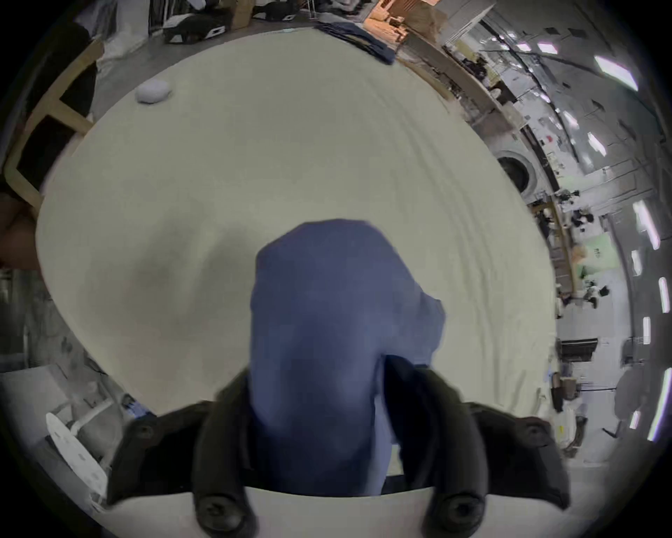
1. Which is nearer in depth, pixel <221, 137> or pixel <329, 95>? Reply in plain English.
Between pixel <221, 137> and pixel <329, 95>, the lens is nearest to pixel <221, 137>.
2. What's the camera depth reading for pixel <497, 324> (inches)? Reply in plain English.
Measured from the camera, pixel <497, 324> is 12.9 inches away.
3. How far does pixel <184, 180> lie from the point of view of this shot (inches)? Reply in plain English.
Seen from the camera, pixel <184, 180> lies at a depth of 5.9 inches.
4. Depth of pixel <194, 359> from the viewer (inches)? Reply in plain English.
The camera is separated from pixel <194, 359> by 5.3 inches.
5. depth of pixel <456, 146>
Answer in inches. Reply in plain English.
The scene depth at pixel <456, 146> is 16.2 inches.
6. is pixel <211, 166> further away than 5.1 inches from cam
Yes.
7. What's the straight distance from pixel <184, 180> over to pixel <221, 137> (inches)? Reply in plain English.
The segment joining pixel <184, 180> and pixel <221, 137> has a length of 2.7 inches.
